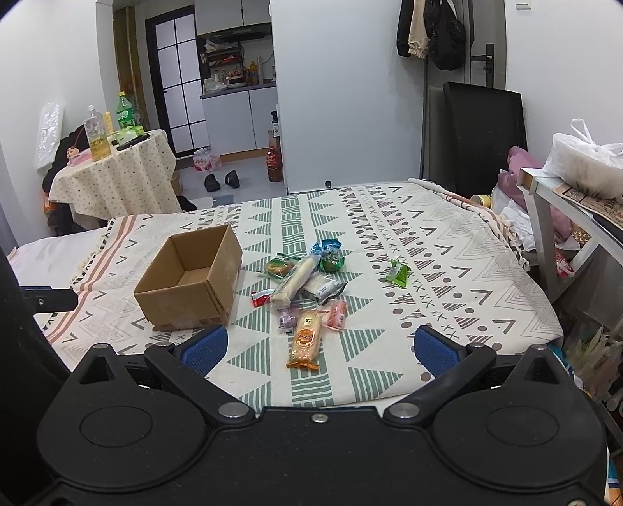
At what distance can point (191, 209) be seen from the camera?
6.195 feet

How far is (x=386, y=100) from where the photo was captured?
1.617m

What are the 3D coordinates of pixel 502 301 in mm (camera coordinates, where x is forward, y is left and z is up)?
(456, -337, -84)

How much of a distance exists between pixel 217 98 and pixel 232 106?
183 millimetres

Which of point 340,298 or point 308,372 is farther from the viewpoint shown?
point 340,298

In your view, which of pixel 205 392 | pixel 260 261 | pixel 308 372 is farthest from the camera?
pixel 260 261

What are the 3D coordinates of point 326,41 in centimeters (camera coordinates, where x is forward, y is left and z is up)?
(136.2, -4.1, 125.7)

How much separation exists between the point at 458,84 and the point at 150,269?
1.025m

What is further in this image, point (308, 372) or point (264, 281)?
point (264, 281)

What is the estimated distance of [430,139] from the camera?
0.893 metres

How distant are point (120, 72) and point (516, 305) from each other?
13.267ft

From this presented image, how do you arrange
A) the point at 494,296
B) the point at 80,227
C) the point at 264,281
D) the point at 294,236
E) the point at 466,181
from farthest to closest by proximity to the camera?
the point at 80,227 > the point at 466,181 > the point at 294,236 > the point at 264,281 > the point at 494,296

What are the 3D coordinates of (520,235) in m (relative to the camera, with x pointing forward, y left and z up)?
(0.647, -0.540, 0.056)

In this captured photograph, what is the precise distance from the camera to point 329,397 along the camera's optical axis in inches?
14.32

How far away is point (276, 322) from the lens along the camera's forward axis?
1.622 ft

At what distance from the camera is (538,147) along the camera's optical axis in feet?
2.576

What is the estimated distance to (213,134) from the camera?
9.003 ft

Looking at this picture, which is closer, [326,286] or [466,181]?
[326,286]

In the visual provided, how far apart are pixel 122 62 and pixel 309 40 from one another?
2.695 metres

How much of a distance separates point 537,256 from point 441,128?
1.771ft

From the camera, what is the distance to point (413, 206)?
78.7cm

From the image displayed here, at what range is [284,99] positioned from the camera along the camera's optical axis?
1.573m

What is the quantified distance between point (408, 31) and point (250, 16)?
2.009 m
